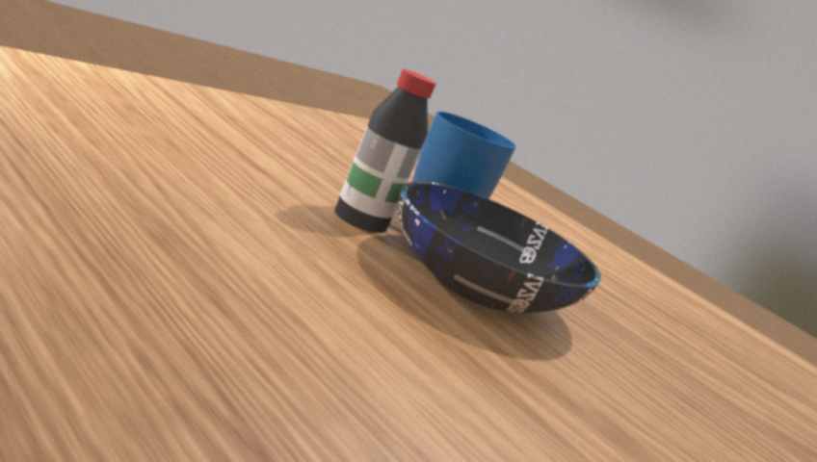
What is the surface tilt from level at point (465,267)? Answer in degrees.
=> 67°
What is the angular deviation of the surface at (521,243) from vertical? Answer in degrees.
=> 37°
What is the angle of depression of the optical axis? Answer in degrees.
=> 18°
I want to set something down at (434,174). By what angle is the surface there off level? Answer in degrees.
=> 85°
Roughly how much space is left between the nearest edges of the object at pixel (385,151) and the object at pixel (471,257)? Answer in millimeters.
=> 4 mm
